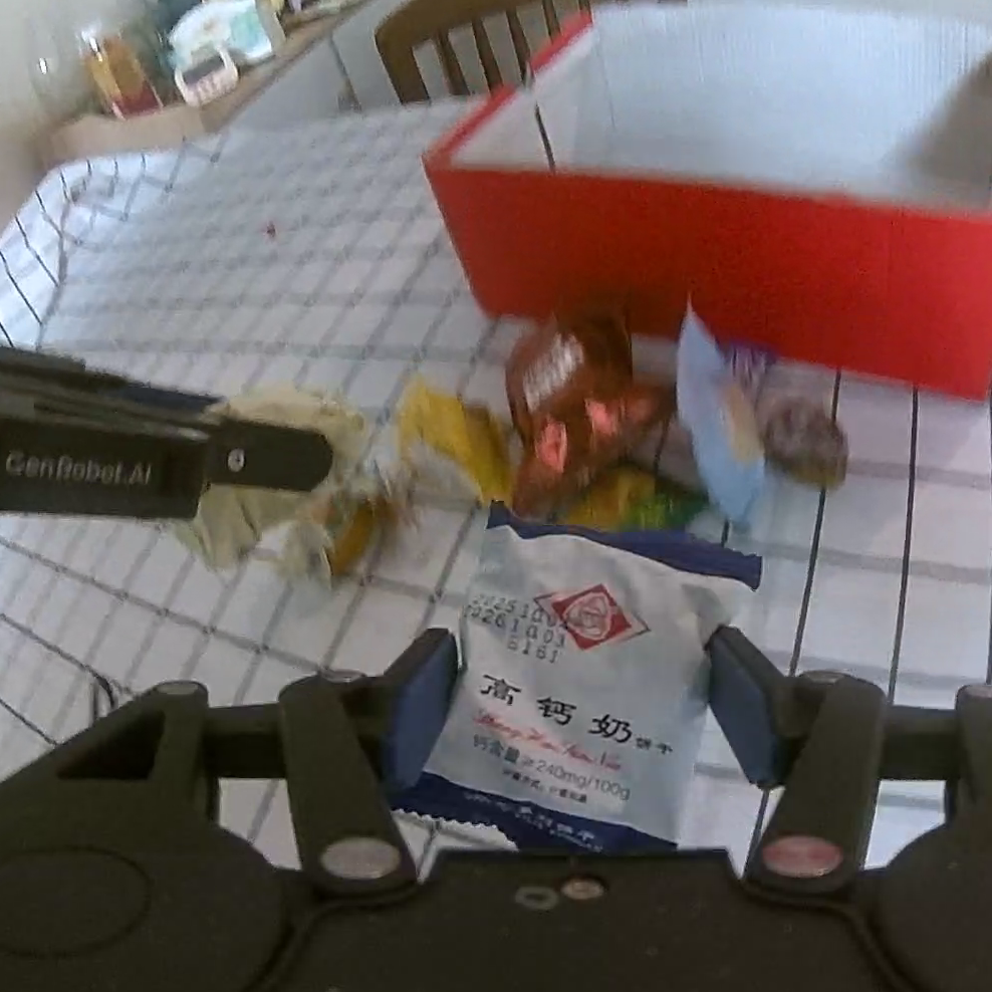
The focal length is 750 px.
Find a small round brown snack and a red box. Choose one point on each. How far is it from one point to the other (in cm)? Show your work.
Small round brown snack: at (803, 440), depth ≈ 29.4 cm
Red box: at (871, 159), depth ≈ 44.4 cm
Gap across the image ≈ 22.0 cm
Depth gap = 44.4 - 29.4 = 15.0 cm
Straight-line distance = √(gap across the image² + depth gap²) = √(22.0² + 15.0²) = 26.6 cm
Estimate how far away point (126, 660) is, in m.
0.330
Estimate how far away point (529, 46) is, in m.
1.003
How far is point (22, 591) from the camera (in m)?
0.377
